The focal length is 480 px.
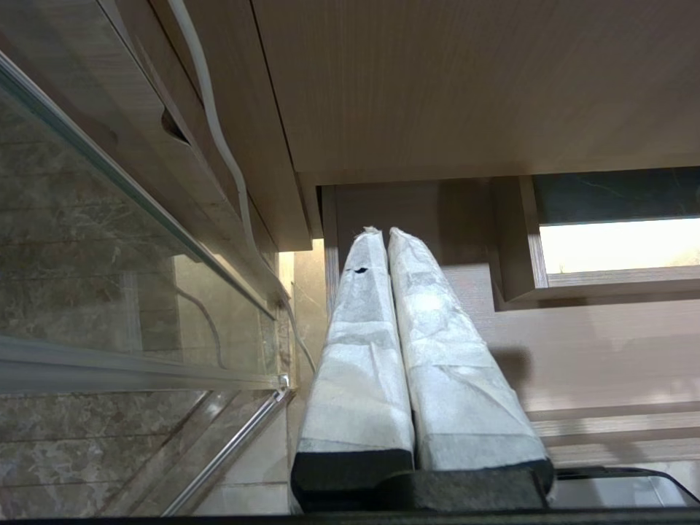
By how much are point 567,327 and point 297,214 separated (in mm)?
334

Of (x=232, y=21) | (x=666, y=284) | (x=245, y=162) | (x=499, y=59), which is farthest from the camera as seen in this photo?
(x=666, y=284)

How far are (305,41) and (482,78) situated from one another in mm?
103

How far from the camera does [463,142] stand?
1.122 ft

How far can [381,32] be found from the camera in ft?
0.724

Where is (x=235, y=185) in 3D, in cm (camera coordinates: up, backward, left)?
(5.7, -34.8, 8.7)

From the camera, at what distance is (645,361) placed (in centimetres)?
54.0

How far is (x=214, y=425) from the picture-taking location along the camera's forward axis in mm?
647

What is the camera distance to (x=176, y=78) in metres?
0.233

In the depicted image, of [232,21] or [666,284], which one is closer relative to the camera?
[232,21]

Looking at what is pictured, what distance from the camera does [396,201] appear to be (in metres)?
0.571

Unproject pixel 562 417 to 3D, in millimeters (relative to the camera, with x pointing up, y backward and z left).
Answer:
(-172, -520, -232)

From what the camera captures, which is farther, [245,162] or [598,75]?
[245,162]

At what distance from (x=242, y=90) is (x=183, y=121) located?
0.120 feet

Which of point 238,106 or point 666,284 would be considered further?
point 666,284

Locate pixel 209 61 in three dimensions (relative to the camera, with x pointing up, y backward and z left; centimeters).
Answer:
(9.9, -23.1, 7.1)

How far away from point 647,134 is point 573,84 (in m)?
0.112

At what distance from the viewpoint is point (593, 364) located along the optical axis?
0.537 metres

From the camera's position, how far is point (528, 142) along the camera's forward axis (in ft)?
1.147

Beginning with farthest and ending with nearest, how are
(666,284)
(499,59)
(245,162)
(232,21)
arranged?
(666,284) → (245,162) → (499,59) → (232,21)

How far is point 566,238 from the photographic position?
1.895ft

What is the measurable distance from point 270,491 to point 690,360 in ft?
1.821

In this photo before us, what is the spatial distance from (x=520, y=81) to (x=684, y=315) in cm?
43.5
